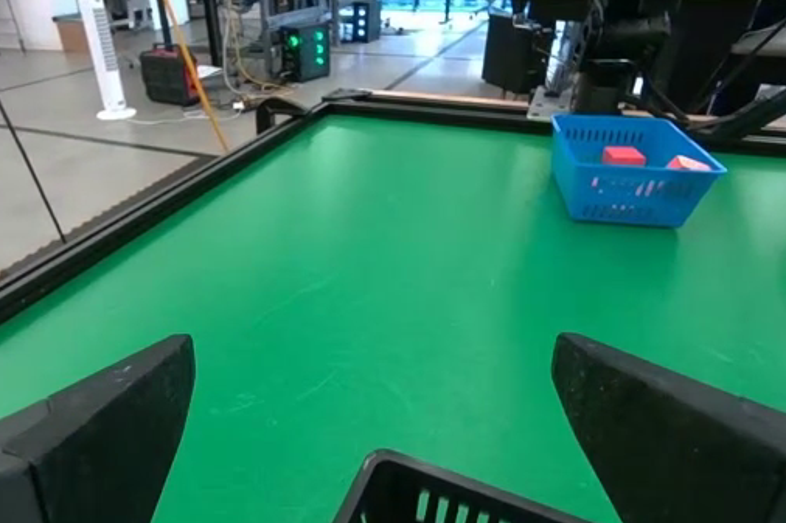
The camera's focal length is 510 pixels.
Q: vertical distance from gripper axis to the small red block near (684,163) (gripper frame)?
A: up: 0.3 cm
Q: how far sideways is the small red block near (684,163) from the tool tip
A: right: 28.3 cm
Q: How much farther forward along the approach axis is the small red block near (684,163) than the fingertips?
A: ~32.6 cm
